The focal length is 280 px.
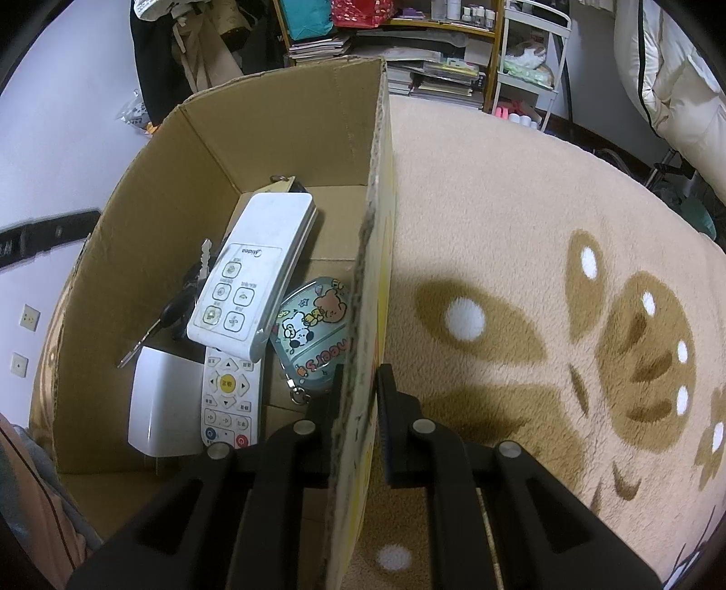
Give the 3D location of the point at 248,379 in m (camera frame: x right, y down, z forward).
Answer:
(-0.067, 0.047, 0.151)

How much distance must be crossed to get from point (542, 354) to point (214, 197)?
0.877 feet

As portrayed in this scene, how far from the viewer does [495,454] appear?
66mm

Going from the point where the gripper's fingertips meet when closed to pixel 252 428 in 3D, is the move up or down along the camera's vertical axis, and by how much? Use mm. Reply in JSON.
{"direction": "down", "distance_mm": 38}

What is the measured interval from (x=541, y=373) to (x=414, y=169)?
0.190m

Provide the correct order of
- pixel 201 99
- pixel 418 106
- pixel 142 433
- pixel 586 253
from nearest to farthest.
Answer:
1. pixel 142 433
2. pixel 201 99
3. pixel 586 253
4. pixel 418 106

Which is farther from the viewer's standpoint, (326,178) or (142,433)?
(326,178)

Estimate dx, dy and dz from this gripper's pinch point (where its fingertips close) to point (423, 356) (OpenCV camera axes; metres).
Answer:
(0.035, -0.003, 0.033)

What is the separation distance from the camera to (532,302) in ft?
0.550

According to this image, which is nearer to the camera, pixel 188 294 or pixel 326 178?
pixel 188 294

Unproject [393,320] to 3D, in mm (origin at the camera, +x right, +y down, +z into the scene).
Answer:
(19, 12, 173)

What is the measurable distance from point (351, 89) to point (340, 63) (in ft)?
0.061

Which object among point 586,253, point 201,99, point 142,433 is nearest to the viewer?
point 142,433

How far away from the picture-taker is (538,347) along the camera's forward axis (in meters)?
0.156

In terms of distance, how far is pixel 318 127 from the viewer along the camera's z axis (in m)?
0.158

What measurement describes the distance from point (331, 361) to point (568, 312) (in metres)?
0.166

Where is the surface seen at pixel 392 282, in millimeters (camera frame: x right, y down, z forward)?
(19, -11, 183)

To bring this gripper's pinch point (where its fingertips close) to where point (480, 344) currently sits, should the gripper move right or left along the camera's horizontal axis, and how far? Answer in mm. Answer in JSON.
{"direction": "right", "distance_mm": 71}

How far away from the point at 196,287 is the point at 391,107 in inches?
11.12

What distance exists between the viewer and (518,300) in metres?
0.169

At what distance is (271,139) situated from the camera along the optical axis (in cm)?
16.8

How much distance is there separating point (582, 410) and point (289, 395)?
19.5cm

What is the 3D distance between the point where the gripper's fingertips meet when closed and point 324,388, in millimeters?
26

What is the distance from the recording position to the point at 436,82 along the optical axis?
71.9 centimetres

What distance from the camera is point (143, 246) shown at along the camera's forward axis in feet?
0.428

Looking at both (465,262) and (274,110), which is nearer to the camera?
(274,110)

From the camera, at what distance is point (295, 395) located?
160mm
